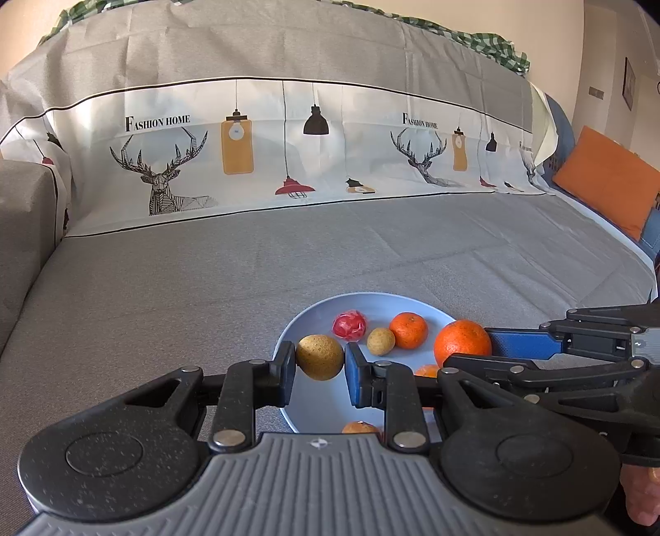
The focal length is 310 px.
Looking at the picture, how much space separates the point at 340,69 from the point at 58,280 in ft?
2.132

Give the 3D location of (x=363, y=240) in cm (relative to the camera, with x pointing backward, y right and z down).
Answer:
(-45.4, 6.2, -5.4)

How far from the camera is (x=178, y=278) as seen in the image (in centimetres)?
34.0

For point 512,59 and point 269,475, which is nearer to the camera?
point 269,475

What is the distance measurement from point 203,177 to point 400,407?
1.834 feet

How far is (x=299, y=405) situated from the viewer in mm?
219

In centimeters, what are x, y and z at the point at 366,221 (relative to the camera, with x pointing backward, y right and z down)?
(-50.6, 7.5, -9.1)

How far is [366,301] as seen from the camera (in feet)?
1.018

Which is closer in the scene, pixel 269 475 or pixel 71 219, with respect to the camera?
pixel 269 475

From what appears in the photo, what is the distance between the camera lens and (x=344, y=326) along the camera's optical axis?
276mm

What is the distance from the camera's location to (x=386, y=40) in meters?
0.569

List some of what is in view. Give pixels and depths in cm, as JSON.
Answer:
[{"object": "mandarin", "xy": [408, 330], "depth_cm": 27.5}, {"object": "smaller tan fruit", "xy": [380, 341], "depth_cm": 26.8}, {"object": "grey sofa cover", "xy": [165, 289], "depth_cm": 32.2}, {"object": "light blue plate", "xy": [289, 330], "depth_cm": 25.9}]

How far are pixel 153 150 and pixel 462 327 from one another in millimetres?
566

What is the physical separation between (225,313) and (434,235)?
362 mm

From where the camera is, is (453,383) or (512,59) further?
(512,59)

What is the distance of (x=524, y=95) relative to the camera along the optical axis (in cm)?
83.7

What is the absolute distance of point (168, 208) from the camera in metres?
0.479

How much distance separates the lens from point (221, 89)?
1.581 feet
